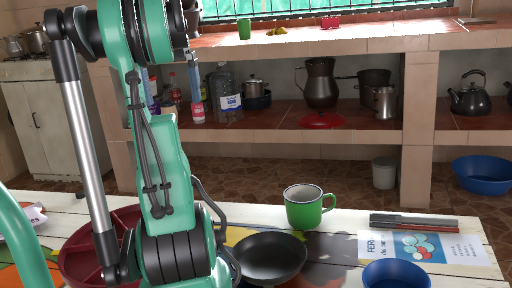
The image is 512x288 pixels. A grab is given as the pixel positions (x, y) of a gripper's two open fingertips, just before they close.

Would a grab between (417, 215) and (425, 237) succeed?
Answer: Yes

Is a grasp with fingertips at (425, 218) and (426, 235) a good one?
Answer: Yes

